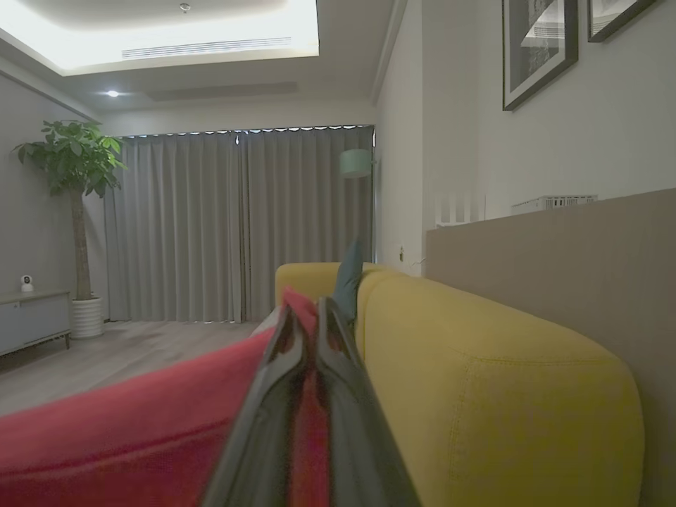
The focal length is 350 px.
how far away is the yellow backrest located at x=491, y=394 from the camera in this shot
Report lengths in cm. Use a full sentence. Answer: Along the camera's viewing axis, the yellow backrest located at x=491, y=394 is 49.2 centimetres out.
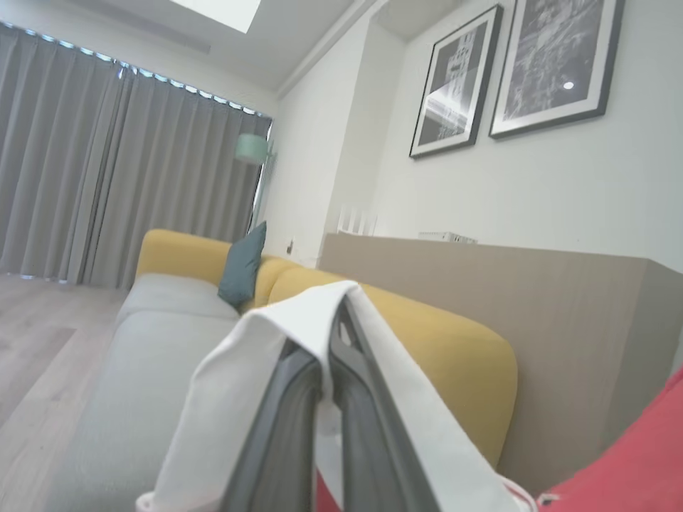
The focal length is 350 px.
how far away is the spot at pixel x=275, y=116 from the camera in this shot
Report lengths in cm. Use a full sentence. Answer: Along the camera's viewing axis, the spot at pixel x=275, y=116 is 374.4 centimetres out.
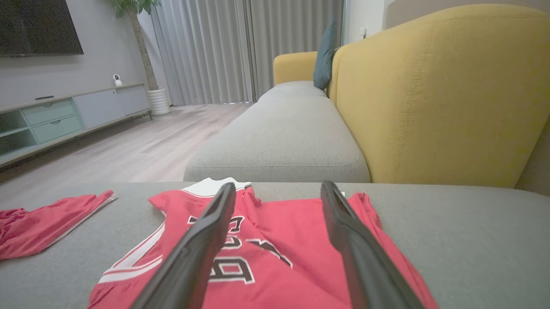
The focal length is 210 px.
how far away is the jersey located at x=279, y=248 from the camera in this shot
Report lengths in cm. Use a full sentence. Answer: Along the camera's viewing axis, the jersey located at x=279, y=248 is 24.9 centimetres out.
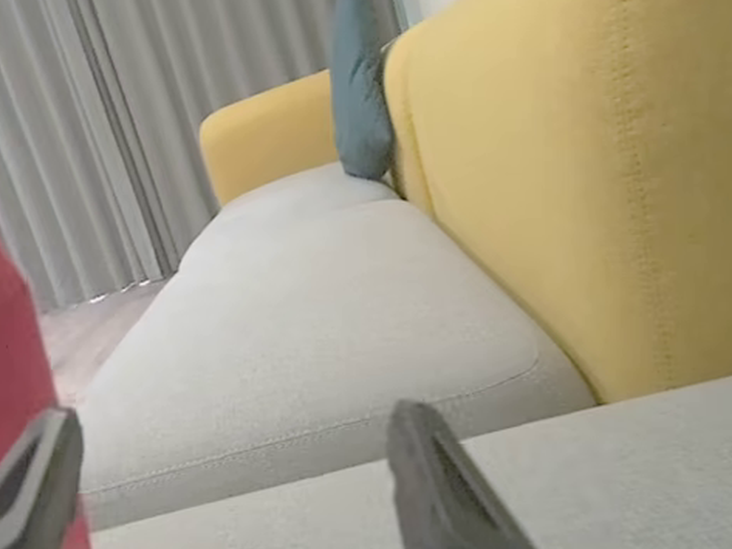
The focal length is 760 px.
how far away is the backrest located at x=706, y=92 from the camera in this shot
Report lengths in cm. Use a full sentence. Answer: Along the camera's viewing axis, the backrest located at x=706, y=92 is 55.0 centimetres out.
